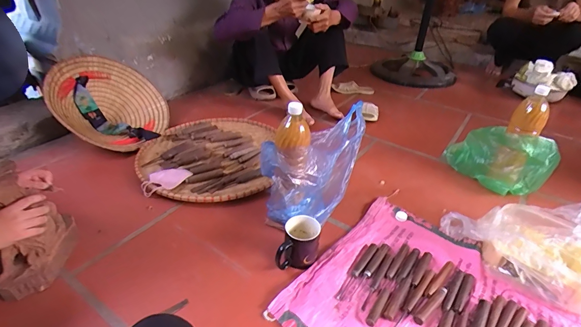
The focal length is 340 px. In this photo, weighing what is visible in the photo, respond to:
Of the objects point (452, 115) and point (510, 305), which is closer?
point (510, 305)

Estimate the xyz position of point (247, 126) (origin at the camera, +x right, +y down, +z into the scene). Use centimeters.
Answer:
(-16.8, -14.4, 131.5)

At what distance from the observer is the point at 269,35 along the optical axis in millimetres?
1321

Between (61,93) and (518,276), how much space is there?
1.384m

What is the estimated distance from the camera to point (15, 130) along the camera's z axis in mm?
1077

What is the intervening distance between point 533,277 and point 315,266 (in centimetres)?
46.2

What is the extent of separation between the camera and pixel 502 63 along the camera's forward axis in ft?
6.494

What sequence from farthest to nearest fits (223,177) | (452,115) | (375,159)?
1. (452,115)
2. (375,159)
3. (223,177)

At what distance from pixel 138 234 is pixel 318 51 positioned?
109.4cm

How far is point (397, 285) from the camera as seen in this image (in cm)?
75.1

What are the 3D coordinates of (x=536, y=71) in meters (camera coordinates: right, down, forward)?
(1.183, -0.441, 1.636)

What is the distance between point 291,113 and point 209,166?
42.7 cm

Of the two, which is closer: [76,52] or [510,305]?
[510,305]

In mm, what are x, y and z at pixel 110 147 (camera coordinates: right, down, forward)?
(-594, -53, 1125)

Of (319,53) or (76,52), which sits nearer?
(76,52)

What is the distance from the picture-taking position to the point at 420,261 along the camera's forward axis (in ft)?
2.636

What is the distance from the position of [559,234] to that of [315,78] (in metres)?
1.108

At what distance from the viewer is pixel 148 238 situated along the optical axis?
838 mm

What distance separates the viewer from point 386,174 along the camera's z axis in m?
1.110

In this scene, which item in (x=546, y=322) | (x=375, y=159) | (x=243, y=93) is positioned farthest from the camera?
(x=243, y=93)

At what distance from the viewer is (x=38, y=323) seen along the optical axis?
676mm

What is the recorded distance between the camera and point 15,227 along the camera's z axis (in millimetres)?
639

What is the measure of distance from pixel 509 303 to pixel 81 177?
1262mm
